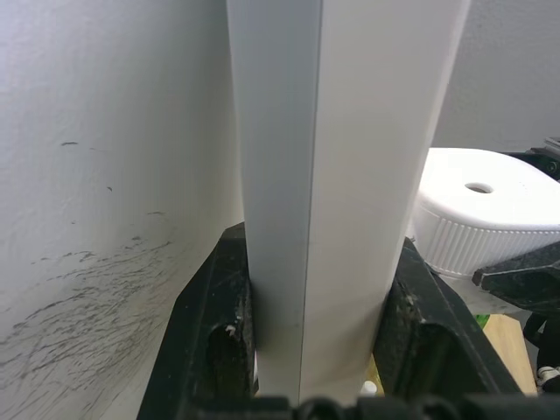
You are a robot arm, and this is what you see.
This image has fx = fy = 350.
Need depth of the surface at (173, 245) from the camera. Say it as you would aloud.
Twelve centimetres.
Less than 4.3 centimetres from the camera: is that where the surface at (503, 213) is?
Nope.
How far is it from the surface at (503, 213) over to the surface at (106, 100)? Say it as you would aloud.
Eleven centimetres.
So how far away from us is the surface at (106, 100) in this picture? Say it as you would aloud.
Seven centimetres.
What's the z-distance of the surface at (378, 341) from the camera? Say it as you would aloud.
Seven centimetres.
